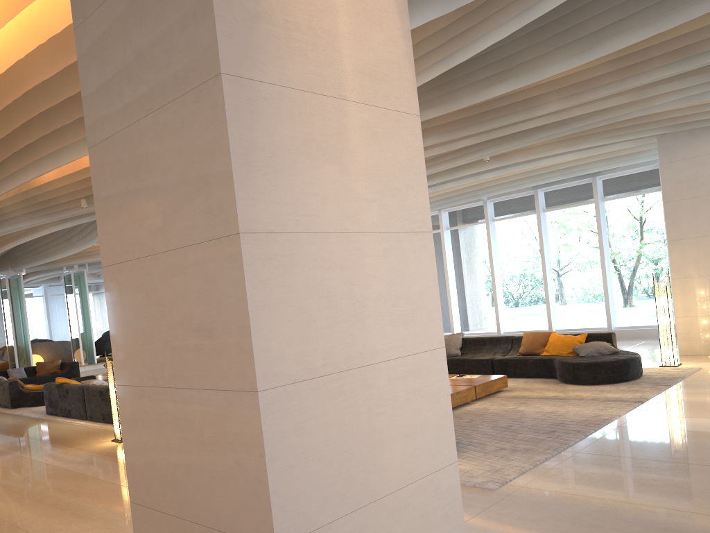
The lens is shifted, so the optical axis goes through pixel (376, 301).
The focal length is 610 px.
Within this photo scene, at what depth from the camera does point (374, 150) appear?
119 inches

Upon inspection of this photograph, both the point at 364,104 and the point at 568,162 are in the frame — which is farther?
the point at 568,162

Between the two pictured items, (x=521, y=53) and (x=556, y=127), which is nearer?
(x=521, y=53)

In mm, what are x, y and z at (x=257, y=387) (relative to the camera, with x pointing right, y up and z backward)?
(-466, -335, -2412)

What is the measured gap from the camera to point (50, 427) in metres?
9.84

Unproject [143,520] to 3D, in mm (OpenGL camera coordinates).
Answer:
(-1200, -1129, -3174)

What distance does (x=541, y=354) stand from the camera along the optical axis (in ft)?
31.1

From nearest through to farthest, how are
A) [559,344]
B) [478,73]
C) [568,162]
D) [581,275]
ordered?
[478,73], [559,344], [568,162], [581,275]

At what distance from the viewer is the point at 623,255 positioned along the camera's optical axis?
43.1 feet

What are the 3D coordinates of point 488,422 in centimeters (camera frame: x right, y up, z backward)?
(124, -133, -680)

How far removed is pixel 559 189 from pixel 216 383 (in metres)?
12.7

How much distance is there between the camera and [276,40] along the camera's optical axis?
261 centimetres

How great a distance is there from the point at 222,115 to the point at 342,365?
116cm

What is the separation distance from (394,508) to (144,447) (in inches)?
50.9

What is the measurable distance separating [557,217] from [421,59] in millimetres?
9175

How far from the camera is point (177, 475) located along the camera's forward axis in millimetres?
2898

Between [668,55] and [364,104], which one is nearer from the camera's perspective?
[364,104]

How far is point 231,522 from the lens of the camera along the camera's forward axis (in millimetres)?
2617

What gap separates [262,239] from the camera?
248 cm

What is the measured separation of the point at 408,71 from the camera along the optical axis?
10.7 ft

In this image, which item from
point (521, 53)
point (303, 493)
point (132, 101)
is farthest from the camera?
point (521, 53)

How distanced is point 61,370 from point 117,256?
15996 millimetres

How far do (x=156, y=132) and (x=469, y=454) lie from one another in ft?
13.3
